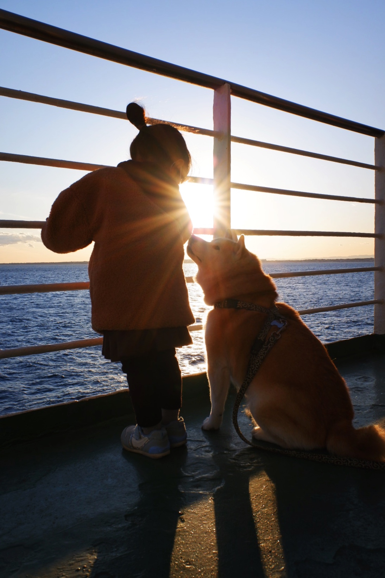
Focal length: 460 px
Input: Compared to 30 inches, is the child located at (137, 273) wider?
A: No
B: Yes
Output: A
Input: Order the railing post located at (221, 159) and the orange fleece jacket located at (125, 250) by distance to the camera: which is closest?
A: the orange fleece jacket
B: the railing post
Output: A
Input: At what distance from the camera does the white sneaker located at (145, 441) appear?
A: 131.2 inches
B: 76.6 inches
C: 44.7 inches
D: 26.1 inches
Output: C
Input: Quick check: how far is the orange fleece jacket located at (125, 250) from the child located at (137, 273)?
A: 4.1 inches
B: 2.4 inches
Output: B
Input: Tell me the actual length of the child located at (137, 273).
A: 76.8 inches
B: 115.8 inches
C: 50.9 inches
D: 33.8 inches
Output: D
